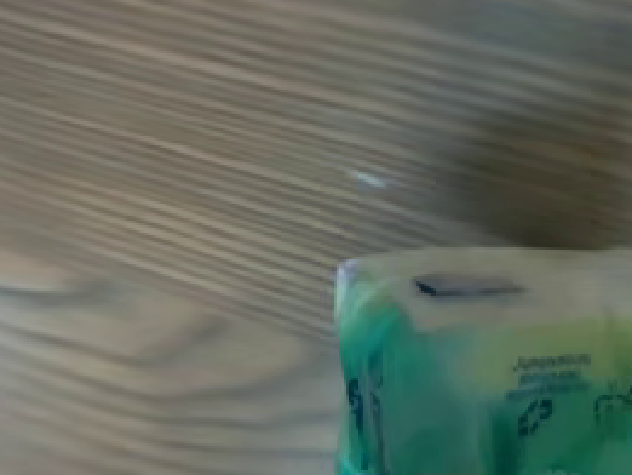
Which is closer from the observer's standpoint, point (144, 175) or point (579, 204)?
point (579, 204)

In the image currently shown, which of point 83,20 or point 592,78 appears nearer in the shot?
point 592,78

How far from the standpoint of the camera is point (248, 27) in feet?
0.619

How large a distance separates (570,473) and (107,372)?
6.58 inches

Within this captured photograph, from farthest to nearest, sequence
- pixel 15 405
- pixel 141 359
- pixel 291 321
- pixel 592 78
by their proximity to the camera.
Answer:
pixel 15 405, pixel 141 359, pixel 291 321, pixel 592 78

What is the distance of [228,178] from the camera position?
201mm

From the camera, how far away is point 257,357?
0.212 m

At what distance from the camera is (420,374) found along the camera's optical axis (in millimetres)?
83

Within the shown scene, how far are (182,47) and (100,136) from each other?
0.034 meters

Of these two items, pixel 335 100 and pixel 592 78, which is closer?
pixel 592 78

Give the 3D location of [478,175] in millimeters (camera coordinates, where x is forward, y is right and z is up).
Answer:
(175, 37, 14)

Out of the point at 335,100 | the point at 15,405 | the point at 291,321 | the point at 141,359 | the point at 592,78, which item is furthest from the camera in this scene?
the point at 15,405

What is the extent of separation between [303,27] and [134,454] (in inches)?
5.25

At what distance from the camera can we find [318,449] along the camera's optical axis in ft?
0.694

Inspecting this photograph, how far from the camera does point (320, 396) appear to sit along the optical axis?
20.7 cm

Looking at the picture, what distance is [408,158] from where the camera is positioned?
0.181m

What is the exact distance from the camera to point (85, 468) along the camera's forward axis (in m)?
0.247

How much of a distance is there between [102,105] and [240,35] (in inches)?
1.72

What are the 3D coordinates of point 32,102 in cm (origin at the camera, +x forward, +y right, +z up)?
(21.9, -7.2, 3.5)

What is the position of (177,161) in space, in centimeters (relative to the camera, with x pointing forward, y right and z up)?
(20.6, -3.3, 1.9)

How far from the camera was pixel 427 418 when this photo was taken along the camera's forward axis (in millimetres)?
82

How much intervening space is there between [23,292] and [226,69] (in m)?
0.094

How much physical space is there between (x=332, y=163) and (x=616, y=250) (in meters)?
0.069
